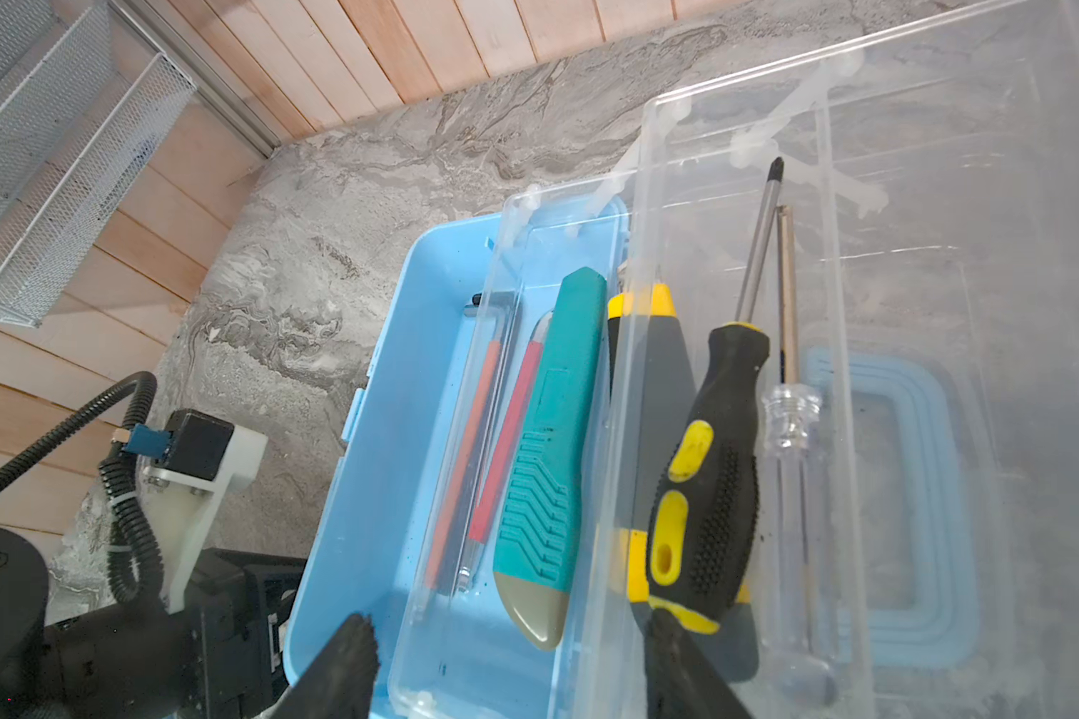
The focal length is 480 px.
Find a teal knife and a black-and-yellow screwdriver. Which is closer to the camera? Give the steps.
Teal knife: pixel (540, 518), depth: about 19.3 cm
Black-and-yellow screwdriver: pixel (701, 532), depth: about 12.3 cm
Compare the depths: 12.3 < 19.3
Closer to the camera: black-and-yellow screwdriver
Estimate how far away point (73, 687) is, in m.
0.203
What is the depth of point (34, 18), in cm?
51.3
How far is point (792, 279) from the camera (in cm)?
15.7
